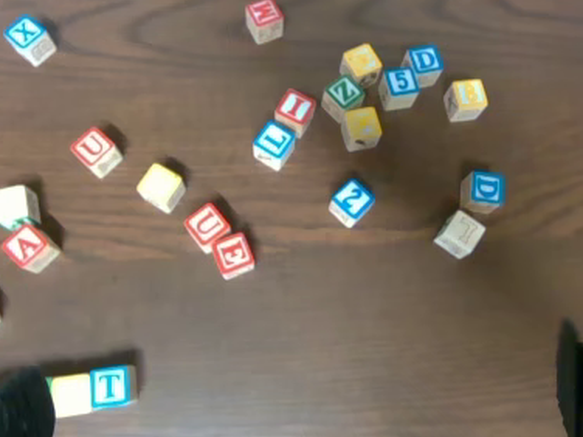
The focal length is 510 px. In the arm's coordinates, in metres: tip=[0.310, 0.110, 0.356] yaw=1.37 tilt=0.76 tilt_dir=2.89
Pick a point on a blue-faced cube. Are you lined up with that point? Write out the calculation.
Blue-faced cube: pixel (275, 141)
Spot straight below the gripper: (279, 395)
Error right in the picture ≈ -0.008 m
Error up in the picture ≈ 0.224 m
Picture right, in the arm's axes = (cos(yaw), sin(yaw)) = (cos(1.37), sin(1.37)) = (0.199, 0.980)
Picture up, in the arm's axes = (-sin(yaw), cos(yaw)) = (-0.980, 0.199)
Move = error right * picture right + error up * picture up = -0.008 * (0.199, 0.980) + 0.224 * (-0.980, 0.199) = (-0.221, 0.037) m
New position = tip + move = (0.310, 0.110) + (-0.221, 0.037) = (0.089, 0.147) m
Length of the move = sqrt((-0.221)^2 + 0.037^2) = 0.224 m
Lined up (within 0.02 m)? 0.224 >= 0.02, so no
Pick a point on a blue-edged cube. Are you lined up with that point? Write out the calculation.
Blue-edged cube: pixel (351, 205)
Spot straight below the gripper: (279, 395)
Error right in the picture ≈ 0.062 m
Error up in the picture ≈ 0.165 m
Picture right, in the arm's axes = (cos(yaw), sin(yaw)) = (cos(1.37), sin(1.37)) = (0.199, 0.980)
Picture up, in the arm's axes = (-sin(yaw), cos(yaw)) = (-0.980, 0.199)
Move = error right * picture right + error up * picture up = 0.062 * (0.199, 0.980) + 0.165 * (-0.980, 0.199) = (-0.149, 0.094) m
New position = tip + move = (0.310, 0.110) + (-0.149, 0.094) = (0.161, 0.204) m
Length of the move = sqrt((-0.149)^2 + 0.094^2) = 0.176 m
Lined up (within 0.02 m)? 0.176 >= 0.02, so no
